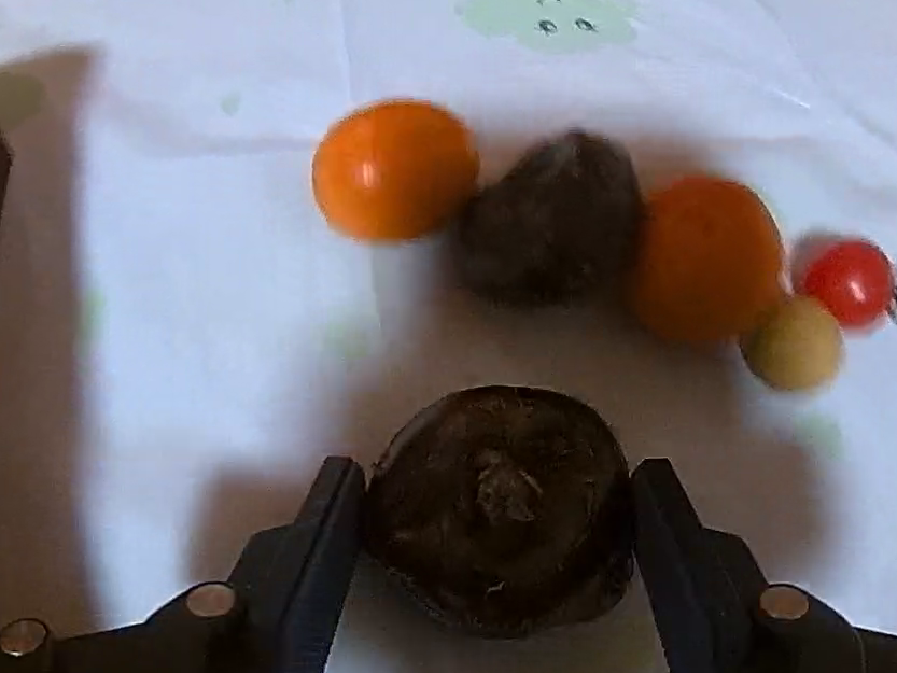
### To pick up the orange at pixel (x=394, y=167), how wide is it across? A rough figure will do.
approximately 4 cm

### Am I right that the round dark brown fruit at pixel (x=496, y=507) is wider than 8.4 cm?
no

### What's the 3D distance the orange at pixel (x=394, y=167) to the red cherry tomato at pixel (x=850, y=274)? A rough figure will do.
approximately 12 cm

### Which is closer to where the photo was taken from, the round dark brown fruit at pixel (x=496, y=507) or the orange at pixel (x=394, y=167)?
the round dark brown fruit

